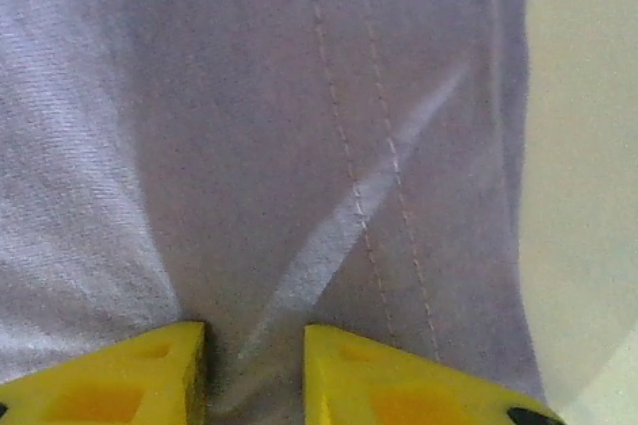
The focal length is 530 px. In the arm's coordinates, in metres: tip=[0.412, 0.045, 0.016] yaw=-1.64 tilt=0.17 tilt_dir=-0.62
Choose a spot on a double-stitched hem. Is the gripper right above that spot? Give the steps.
Double-stitched hem: at (359, 145)
Spot straight below the gripper: (255, 348)
Offset right in the image ≈ 0.015 m
Offset up in the image ≈ 0.037 m
Image right, in the arm's axes = (cos(yaw), sin(yaw)) = (cos(-1.64), sin(-1.64)) = (-0.069, -0.998)
Image up, in the arm's axes = (-sin(yaw), cos(yaw)) = (0.998, -0.069)
Move = offset right × image right + offset up × image up = 0.015 × (-0.069, -0.998) + 0.037 × (0.998, -0.069) = (0.036, -0.018) m
Goal = tip + move = (0.412, 0.045) + (0.036, -0.018) = (0.448, 0.027) m
Distance to move = √(0.036² + (-0.018)²) = 0.040 m
Lined up (within 0.02 m)? 0.040 ≥ 0.02, so no
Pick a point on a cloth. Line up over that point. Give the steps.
Cloth: at (88, 104)
Spot straight below the gripper: (255, 348)
Offset right in the image ≈ -0.025 m
Offset up in the image ≈ 0.044 m
Image right, in the arm's axes = (cos(yaw), sin(yaw)) = (cos(-1.64), sin(-1.64)) = (-0.069, -0.998)
Image up, in the arm's axes = (-sin(yaw), cos(yaw)) = (0.998, -0.069)
Move = offset right × image right + offset up × image up = -0.025 × (-0.069, -0.998) + 0.044 × (0.998, -0.069) = (0.046, 0.022) m
Goal = tip + move = (0.412, 0.045) + (0.046, 0.022) = (0.458, 0.067) m
Distance to move = √(0.046² + 0.022²) = 0.051 m
Lined up before moving (within 0.02 m)? 0.051 ≥ 0.02, so no
